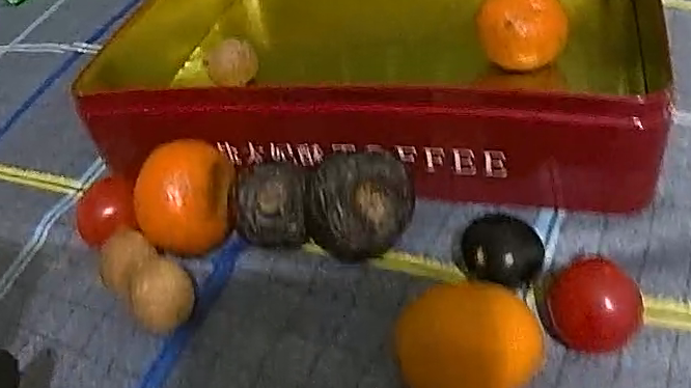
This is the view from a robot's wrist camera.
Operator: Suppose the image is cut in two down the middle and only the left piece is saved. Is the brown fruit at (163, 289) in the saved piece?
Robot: yes
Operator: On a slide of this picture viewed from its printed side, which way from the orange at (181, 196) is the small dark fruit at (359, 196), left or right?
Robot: right
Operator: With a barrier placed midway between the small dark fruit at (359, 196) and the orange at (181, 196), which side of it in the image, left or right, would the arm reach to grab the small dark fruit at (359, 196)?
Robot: right
